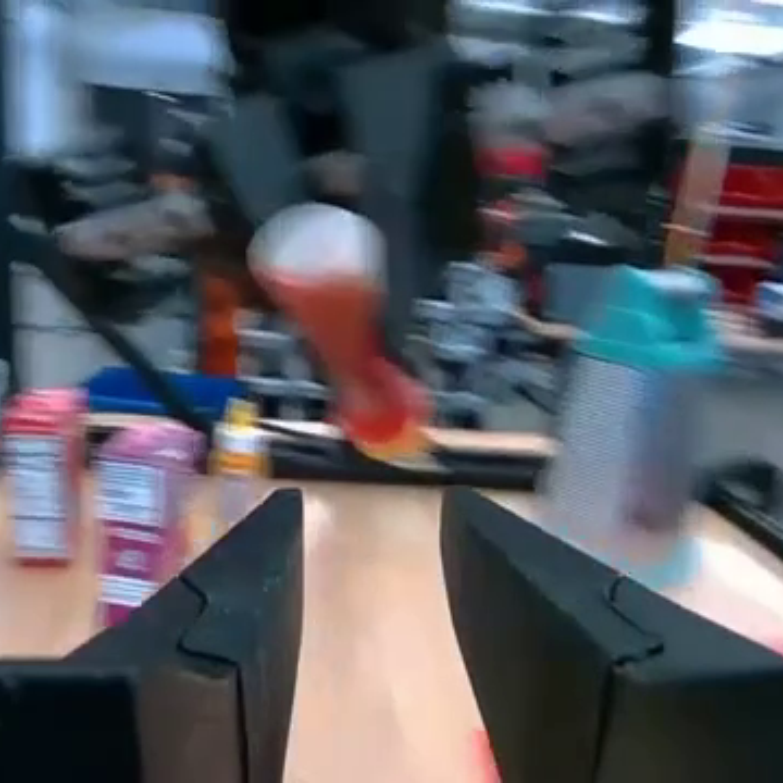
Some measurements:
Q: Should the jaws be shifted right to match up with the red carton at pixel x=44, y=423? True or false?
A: False
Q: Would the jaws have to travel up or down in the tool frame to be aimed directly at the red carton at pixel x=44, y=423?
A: The gripper should go down.
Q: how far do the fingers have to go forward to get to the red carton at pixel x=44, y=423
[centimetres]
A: I'd say 35.9 centimetres.
